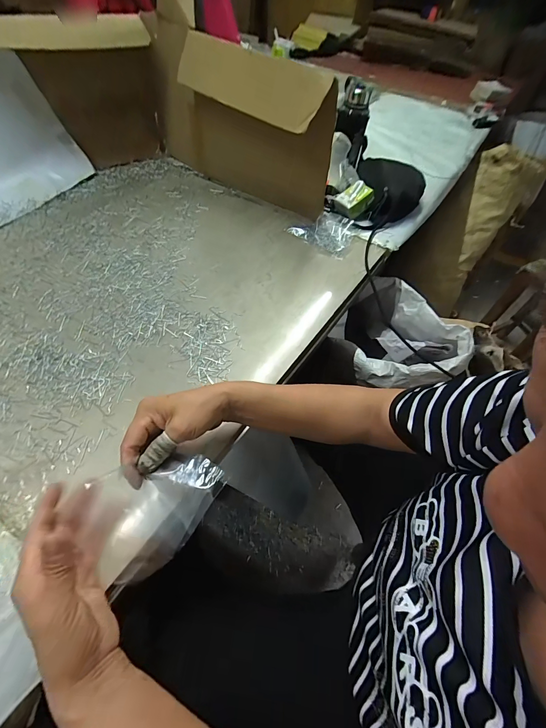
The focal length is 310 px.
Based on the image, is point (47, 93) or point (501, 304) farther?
point (501, 304)

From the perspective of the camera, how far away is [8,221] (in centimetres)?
66.7

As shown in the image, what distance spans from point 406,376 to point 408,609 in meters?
0.44

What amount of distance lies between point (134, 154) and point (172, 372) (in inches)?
29.09

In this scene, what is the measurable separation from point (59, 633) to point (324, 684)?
25.25 inches

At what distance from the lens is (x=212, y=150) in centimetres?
78.4

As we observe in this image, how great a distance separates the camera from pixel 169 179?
806 mm

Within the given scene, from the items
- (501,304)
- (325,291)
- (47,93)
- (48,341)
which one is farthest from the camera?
(501,304)

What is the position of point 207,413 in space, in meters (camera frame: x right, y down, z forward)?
(-0.069, 0.052, 0.331)

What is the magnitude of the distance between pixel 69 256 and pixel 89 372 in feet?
0.98

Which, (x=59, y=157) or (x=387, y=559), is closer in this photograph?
(x=387, y=559)

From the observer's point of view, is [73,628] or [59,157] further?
[59,157]

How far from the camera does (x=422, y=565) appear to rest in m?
0.28

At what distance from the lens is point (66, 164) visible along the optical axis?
747 millimetres

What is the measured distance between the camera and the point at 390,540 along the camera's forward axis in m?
0.34

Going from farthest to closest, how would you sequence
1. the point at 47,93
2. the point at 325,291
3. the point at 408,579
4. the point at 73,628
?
the point at 47,93, the point at 325,291, the point at 408,579, the point at 73,628

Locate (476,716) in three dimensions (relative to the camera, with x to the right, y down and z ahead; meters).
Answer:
(0.119, 0.207, 0.183)

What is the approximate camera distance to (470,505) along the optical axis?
0.26m

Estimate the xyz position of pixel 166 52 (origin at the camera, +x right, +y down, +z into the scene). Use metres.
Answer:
(-0.231, -0.673, 0.675)

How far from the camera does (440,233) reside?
133.1 centimetres

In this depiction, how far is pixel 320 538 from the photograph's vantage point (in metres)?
1.00

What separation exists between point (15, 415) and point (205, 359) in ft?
0.85

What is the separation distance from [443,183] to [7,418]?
4.635 ft
